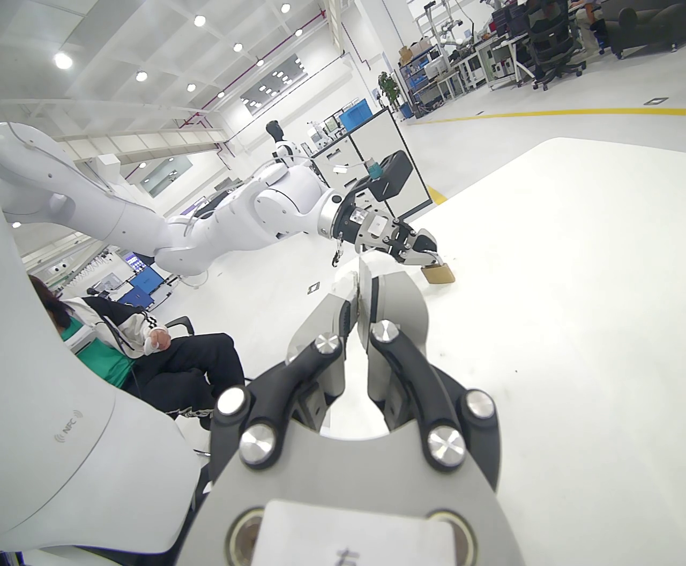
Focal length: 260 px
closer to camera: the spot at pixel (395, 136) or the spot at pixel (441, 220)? spot at pixel (441, 220)
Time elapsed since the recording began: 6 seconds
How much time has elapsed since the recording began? 6 seconds
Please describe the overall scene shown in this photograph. The photograph shows a bright, spacious indoor workspace with a high white ceiling, seen from behind a robotic gripper. Another white robotic arm reaches over a broad white surface towards a small tan object, while a person sits at the left. Desks, office chairs, shelving and equipment are visible in the background.
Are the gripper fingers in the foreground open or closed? Closed, or nearly so
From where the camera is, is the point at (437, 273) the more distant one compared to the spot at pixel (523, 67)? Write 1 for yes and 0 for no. 0
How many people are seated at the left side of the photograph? One person is seated at the left side.
